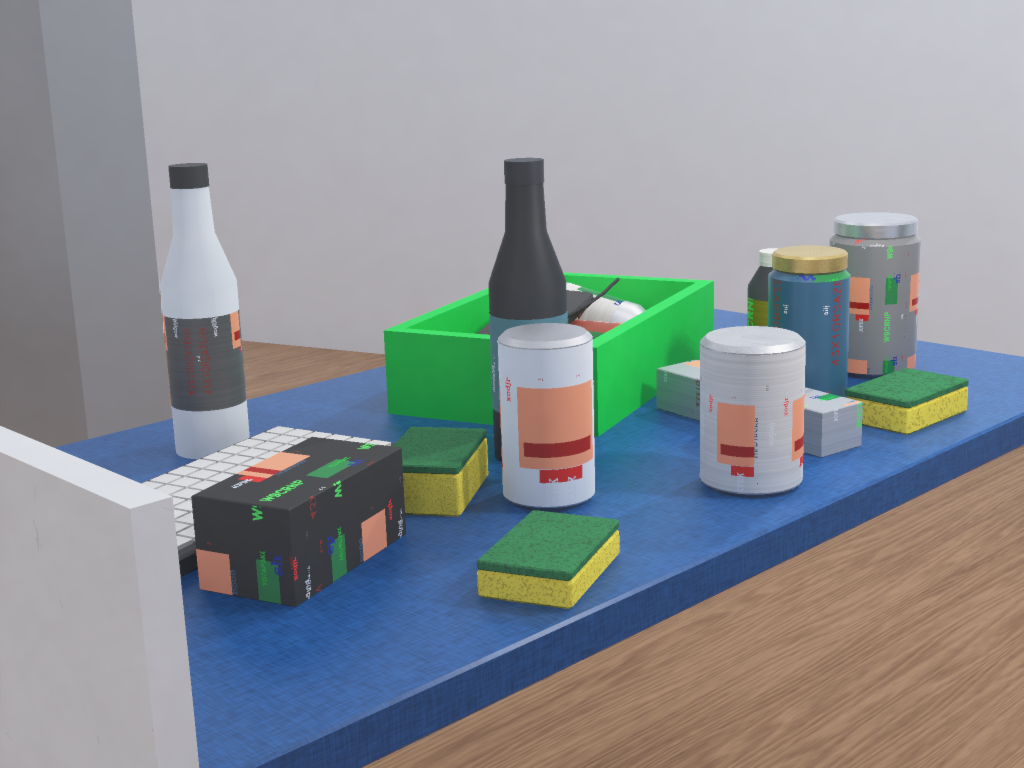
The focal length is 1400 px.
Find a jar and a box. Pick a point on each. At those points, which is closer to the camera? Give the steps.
Jar: pixel (814, 309), depth: about 114.3 cm
Box: pixel (298, 519), depth: about 82.8 cm
Depths: 82.8 < 114.3
Answer: box
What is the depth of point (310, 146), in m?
4.247
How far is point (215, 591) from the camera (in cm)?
86.0
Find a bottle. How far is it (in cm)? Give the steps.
Position in the image: (201, 324)
Opposite edges: (163, 313), (238, 306)
Apparent size = sqrt((238 - 163)^2 + (313 - 306)^2) = 75 px
Real size: about 5.8 cm
Distance from the camera = focal length * real size / apparent size = 1400 * 5.8 / 75 = 108.3 cm
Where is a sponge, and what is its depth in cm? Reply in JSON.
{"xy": [910, 400], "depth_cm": 112.1}
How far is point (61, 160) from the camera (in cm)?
204.8
